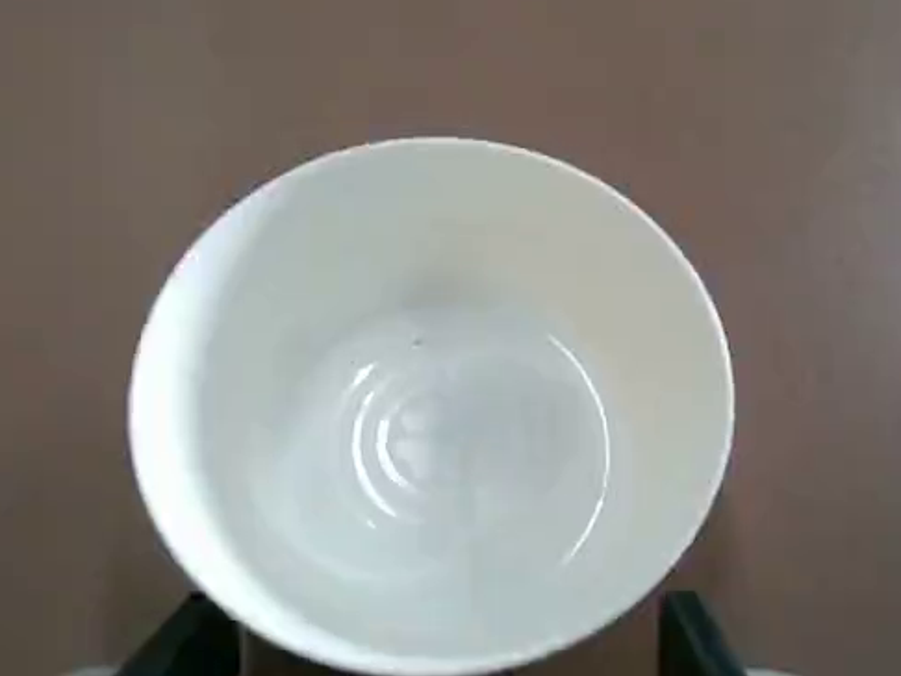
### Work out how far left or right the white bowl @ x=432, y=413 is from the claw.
left by 7 mm

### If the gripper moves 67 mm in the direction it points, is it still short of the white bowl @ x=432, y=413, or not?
no

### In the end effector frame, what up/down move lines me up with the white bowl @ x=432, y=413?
up by 34 mm

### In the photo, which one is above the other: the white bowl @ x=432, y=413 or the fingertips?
the white bowl @ x=432, y=413

